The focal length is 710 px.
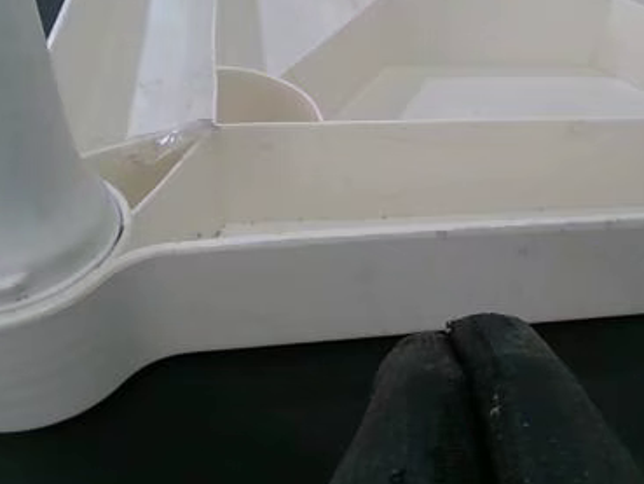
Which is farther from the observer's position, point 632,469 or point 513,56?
point 513,56

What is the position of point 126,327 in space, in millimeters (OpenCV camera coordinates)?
(-46, 20, 174)

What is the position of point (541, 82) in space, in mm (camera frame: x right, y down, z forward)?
(106, -78, 339)

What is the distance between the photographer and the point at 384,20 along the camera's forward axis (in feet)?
1.084

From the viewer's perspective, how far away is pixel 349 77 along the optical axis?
311mm

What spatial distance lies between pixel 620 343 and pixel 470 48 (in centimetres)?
19.5

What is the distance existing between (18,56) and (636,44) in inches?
11.19

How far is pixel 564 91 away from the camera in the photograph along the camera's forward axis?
1.085 ft

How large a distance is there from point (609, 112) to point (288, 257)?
0.691 ft

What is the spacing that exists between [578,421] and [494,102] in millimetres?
274

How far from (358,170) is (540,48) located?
16.7 centimetres

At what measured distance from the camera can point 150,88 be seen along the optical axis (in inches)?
11.50

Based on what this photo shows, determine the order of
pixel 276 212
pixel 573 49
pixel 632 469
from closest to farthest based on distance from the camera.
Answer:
pixel 632 469 < pixel 276 212 < pixel 573 49

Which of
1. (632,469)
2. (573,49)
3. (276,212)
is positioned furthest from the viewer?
(573,49)

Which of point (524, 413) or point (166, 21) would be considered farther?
point (166, 21)

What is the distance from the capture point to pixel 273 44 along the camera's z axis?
14.23 inches

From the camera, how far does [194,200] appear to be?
0.209 metres

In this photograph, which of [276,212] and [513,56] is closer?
[276,212]

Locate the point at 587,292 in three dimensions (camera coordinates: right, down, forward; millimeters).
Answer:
(75, 14, 194)

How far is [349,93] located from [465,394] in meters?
0.249

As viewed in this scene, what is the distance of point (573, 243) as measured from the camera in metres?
0.184

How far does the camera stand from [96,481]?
0.539ft

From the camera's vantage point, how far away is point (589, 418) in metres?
0.067
